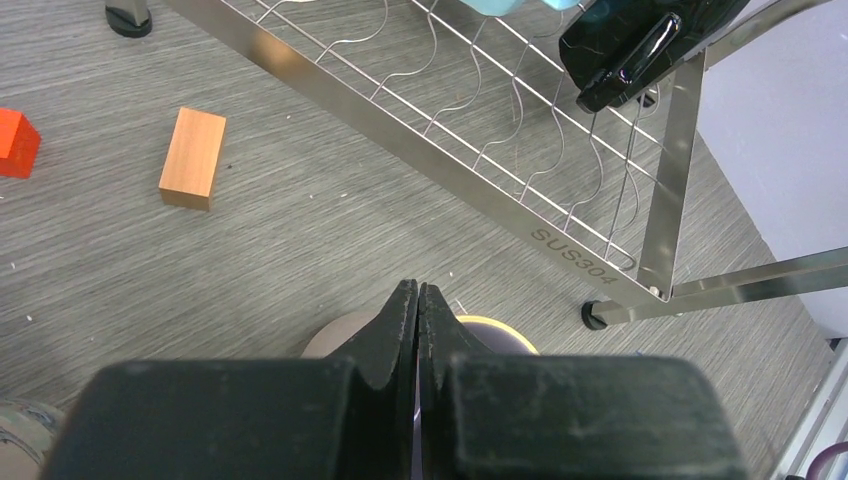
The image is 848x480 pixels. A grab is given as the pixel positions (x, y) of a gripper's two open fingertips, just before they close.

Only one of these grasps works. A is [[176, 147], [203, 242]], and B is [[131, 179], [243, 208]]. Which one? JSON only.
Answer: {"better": "B", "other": "finger_hits_object"}

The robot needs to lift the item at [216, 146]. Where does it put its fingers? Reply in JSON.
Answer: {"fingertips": [[151, 158], [238, 174]]}

